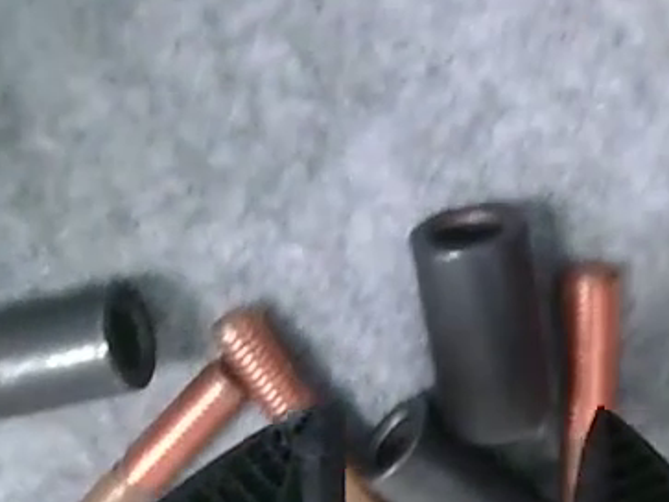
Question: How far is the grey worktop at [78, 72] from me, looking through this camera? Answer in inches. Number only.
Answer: 5.1

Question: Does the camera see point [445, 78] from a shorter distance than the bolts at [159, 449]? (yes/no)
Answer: yes

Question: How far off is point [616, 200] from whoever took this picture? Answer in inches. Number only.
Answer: 5.1

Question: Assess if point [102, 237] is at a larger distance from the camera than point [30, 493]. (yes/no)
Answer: no

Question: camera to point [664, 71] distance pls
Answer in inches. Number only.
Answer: 4.7

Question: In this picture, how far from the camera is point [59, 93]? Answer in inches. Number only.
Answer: 5.2

